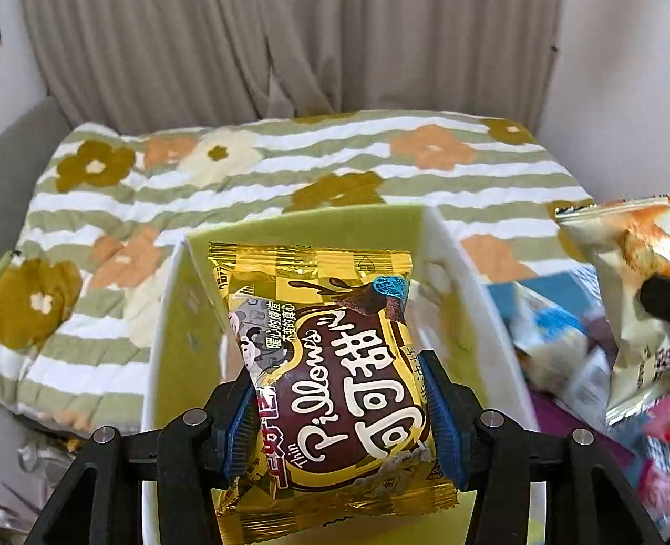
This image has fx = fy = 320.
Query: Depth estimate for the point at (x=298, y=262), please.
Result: 0.119 m
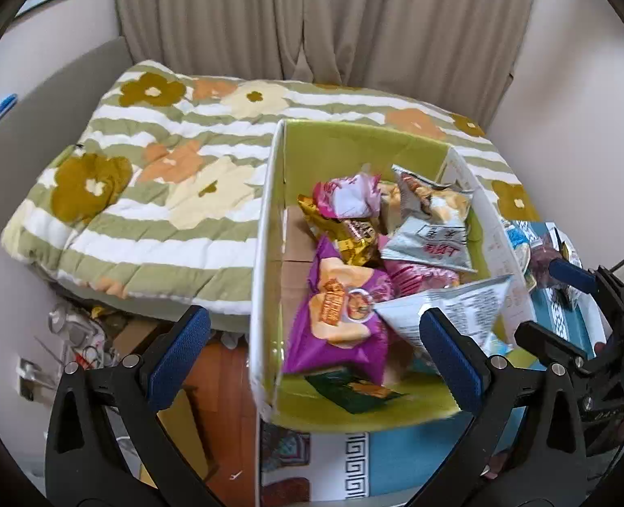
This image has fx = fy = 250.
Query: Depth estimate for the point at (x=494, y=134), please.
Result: 1.039 m
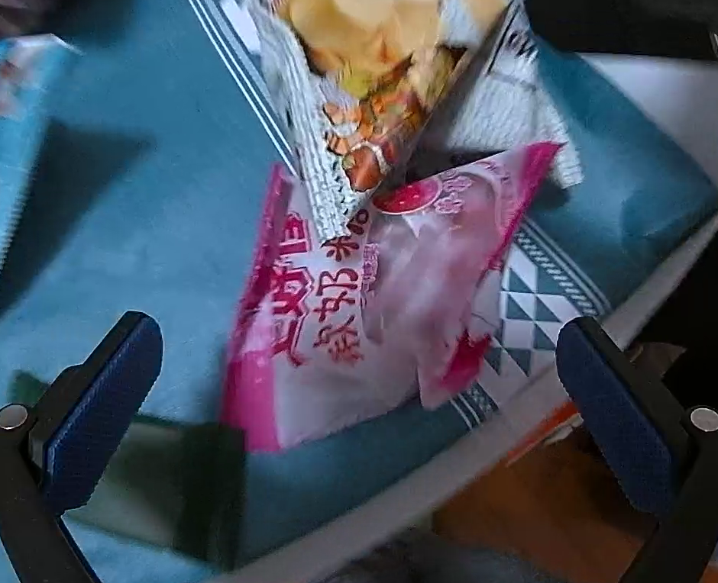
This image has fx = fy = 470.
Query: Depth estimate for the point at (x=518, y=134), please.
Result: 0.162 m
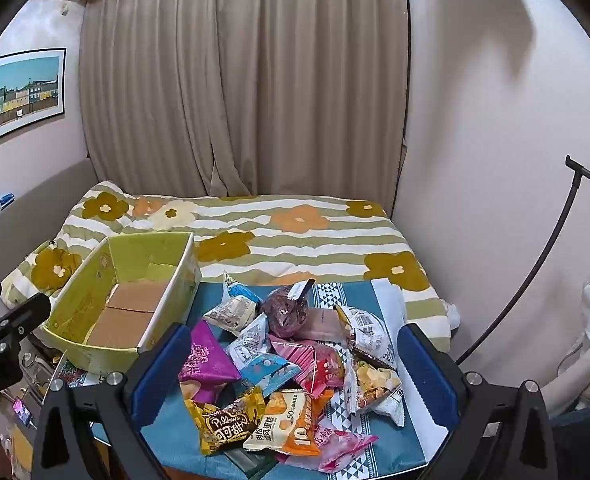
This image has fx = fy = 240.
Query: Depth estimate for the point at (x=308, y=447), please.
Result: 0.205 m
